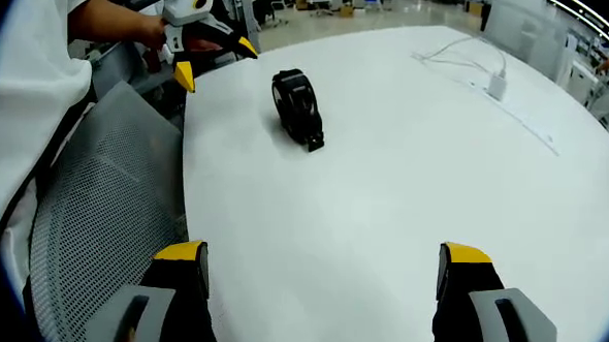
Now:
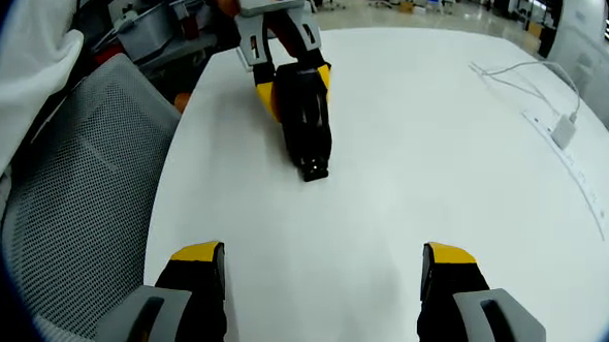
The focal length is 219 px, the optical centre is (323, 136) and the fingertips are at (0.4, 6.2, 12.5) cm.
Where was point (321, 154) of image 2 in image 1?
[317, 130]
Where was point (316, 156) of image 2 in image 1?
[313, 133]
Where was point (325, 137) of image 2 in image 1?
[317, 119]
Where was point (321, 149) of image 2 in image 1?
[316, 127]
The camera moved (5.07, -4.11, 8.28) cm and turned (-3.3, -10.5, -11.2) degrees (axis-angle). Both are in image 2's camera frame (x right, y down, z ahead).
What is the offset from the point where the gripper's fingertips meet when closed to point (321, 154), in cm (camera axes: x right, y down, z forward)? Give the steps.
Same point in image 1: (317, 130)
Lens distortion: small
Corrected for the turn = (317, 130) rotated by (3.3, 10.5, 11.2) degrees = (360, 120)
Parallax in x = 360 − 321 = 39 px
Pixels from centre = 360 − 323 = 37 px
Depth = (focal length × move right − pixels from centre × move ahead) / parallax = (219 × 5.07 − 37 × 8.28) / 39 = (1110.33 − 306.36) / 39 = 803.97 / 39 = 20.6 cm
Right of the camera = (x − centre x) × depth / focal length = (321 − 323) × 20.6 / 219 = -0.2 cm
Down from the camera = (y − centre y) × depth / focal length = (154 − 136) × 20.6 / 219 = 1.7 cm
From the fingertips = (right, down, depth) − fingertips = (-0.2, 1.7, 20.6) − (0.4, 6.2, 12.5) = (-0.6, -4.5, 8.1) cm
Is that point where the fingertips would close? no
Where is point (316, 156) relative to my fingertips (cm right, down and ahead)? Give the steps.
Same point in image 1: (313, 133)
Lens distortion: small
Corrected for the turn = (313, 133) rotated by (3.3, 10.5, 11.2) degrees = (355, 122)
Parallax in x = 355 − 316 = 39 px
Pixels from centre = 355 − 323 = 32 px
Depth = (focal length × move right − pixels from centre × move ahead) / parallax = (219 × 5.07 − 32 × 8.28) / 39 = (1110.33 − 264.96) / 39 = 845.37 / 39 = 21.7 cm
Right of the camera = (x − centre x) × depth / focal length = (316 − 323) × 21.7 / 219 = -0.7 cm
Down from the camera = (y − centre y) × depth / focal length = (156 − 136) × 21.7 / 219 = 2.0 cm
From the fingertips = (right, down, depth) − fingertips = (-0.7, 2.0, 21.7) − (0.4, 6.2, 12.5) = (-1.1, -4.2, 9.2) cm
Is that point where the fingertips would close? no
